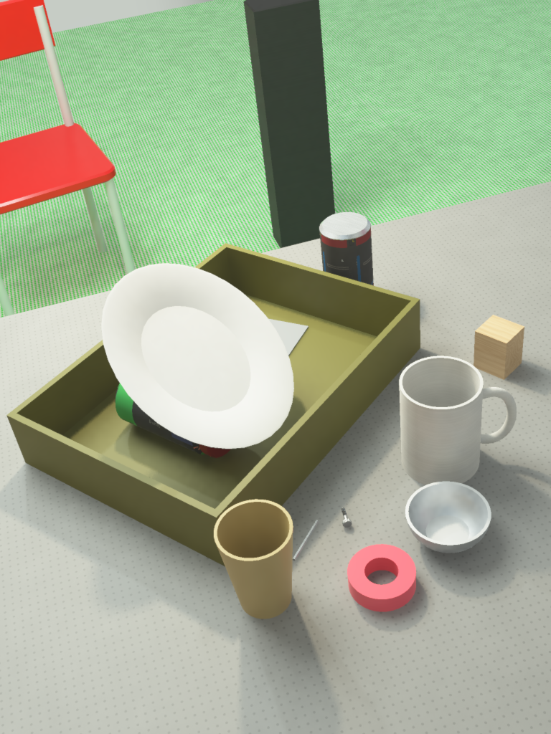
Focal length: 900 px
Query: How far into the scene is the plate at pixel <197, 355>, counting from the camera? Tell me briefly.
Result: Around 100 cm.
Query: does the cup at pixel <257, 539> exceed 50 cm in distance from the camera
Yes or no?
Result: Yes.
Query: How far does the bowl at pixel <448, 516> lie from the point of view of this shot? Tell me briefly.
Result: Roughly 91 cm.
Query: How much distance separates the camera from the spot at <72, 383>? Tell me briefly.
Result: About 106 cm.
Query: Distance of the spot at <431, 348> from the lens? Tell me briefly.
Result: Maybe 113 cm.
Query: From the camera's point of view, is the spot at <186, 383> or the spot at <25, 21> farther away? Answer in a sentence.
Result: The farther one is the spot at <25, 21>.
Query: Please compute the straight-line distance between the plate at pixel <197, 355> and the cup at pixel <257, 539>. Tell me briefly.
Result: 24 cm
